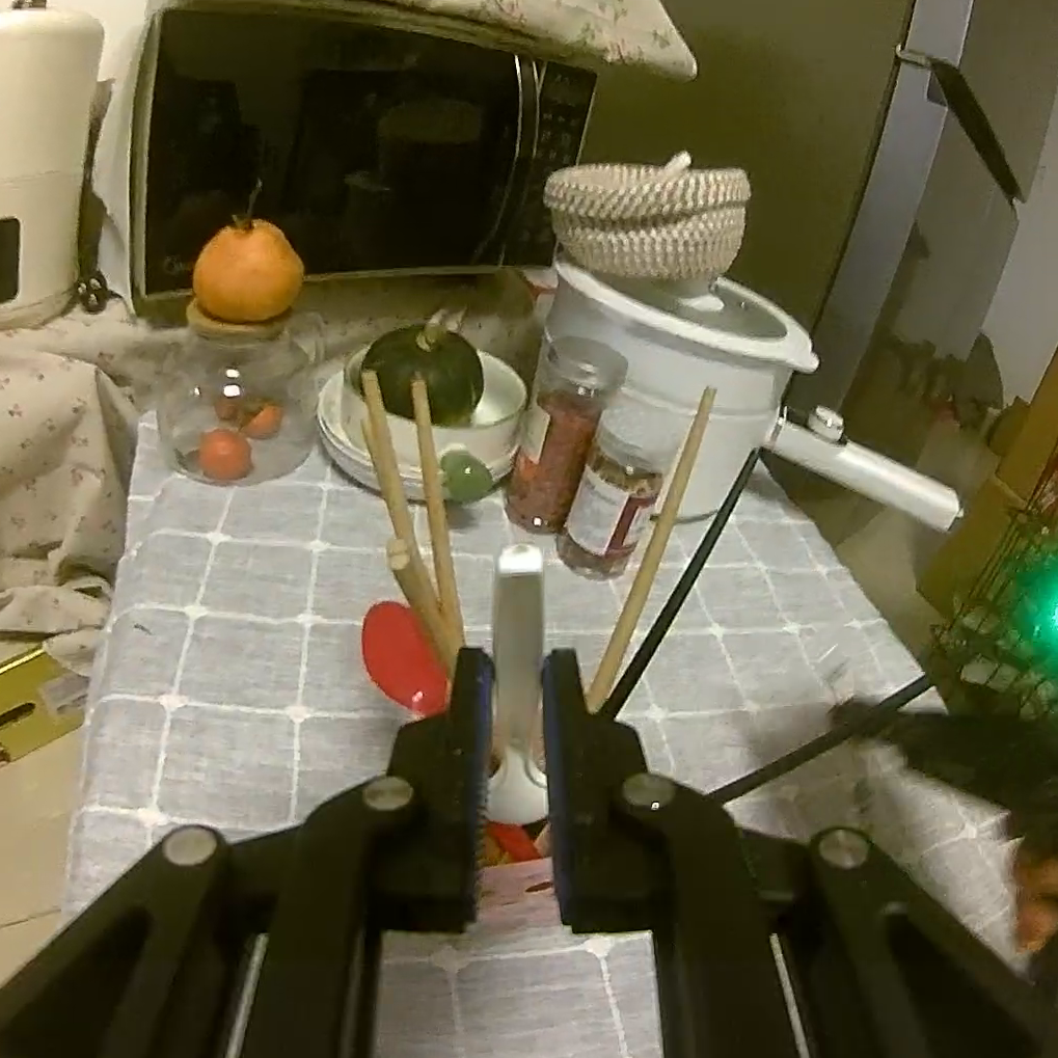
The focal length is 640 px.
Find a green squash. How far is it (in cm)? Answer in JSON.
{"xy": [430, 352], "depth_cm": 47.6}
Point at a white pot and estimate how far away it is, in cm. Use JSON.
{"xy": [725, 337], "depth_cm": 43.3}
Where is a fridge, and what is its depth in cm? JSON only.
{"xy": [874, 43], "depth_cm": 46.2}
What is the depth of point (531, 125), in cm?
54.5
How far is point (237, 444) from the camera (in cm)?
45.3
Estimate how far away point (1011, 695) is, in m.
0.520
